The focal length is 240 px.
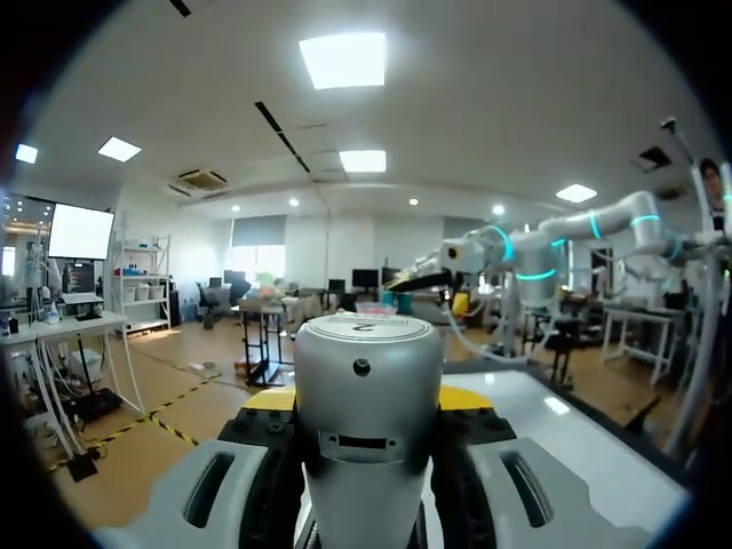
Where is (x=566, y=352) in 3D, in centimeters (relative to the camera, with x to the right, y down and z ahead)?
(186.0, 67.0, 168.2)

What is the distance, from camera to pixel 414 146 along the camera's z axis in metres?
2.625

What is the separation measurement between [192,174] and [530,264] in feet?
13.810

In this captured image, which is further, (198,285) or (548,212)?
(198,285)

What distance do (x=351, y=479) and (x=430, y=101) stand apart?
2463 mm

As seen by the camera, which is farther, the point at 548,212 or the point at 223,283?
the point at 223,283

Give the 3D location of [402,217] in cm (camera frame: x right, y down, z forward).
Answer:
(66.3, -140.4, 510.3)

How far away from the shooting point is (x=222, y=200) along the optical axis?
12.669ft

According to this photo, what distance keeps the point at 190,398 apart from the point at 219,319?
3.707 metres

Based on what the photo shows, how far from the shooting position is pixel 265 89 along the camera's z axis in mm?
1452

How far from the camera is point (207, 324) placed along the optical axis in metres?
3.905

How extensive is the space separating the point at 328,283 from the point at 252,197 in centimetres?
232.9

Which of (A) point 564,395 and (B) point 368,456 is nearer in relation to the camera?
(B) point 368,456

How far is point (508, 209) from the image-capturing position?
3.925 m

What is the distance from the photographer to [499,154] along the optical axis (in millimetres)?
2476

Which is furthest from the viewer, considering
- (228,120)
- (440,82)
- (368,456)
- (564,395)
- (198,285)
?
(198,285)

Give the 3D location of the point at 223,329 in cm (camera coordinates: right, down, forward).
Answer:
(-276.7, 88.7, 387.8)

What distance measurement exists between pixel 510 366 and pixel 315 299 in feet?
11.232

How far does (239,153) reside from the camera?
251.7cm

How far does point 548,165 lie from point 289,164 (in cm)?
366.2

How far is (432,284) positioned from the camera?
1.616 ft

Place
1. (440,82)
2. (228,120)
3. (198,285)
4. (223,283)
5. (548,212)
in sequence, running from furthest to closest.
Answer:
(223,283) > (198,285) > (548,212) > (228,120) > (440,82)

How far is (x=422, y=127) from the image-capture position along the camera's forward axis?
2183 mm
